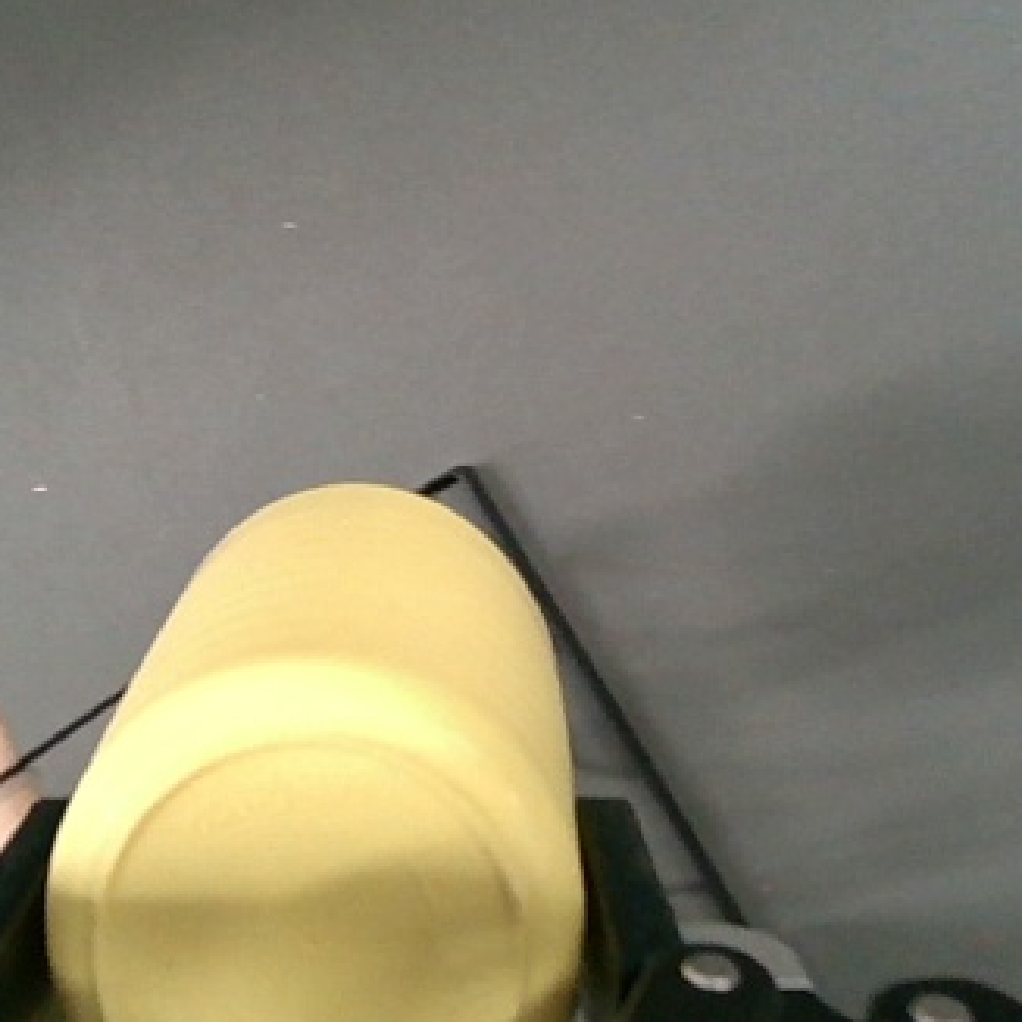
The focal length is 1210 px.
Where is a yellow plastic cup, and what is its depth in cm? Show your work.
Location: (310, 895)
Endpoints: (60, 837), (573, 837)
Apparent span = 573 - 60 = 513 px
True span ≈ 5.4 cm
Depth = focal length × true span / apparent span = 1210 × 5.4 / 513 = 12.7 cm
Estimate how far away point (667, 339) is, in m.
0.349
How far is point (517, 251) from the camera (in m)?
0.358
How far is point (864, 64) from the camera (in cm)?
32.5
